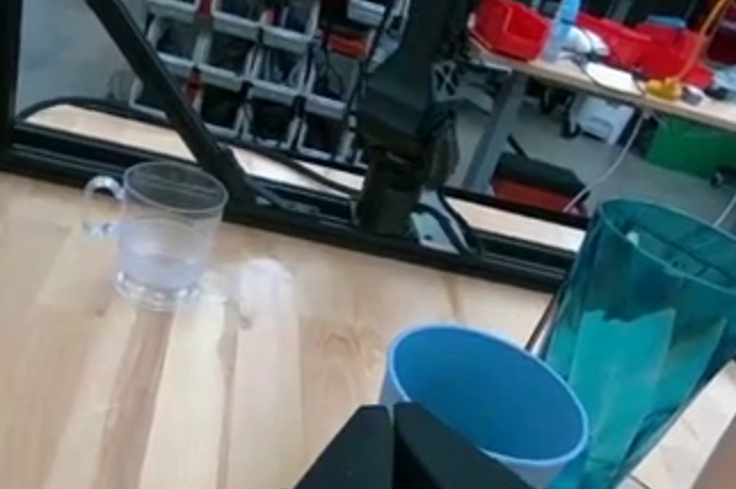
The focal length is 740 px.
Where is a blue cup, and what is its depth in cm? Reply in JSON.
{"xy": [490, 391], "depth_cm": 32.2}
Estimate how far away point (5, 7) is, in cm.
56.3
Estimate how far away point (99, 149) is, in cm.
67.8
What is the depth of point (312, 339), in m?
0.554
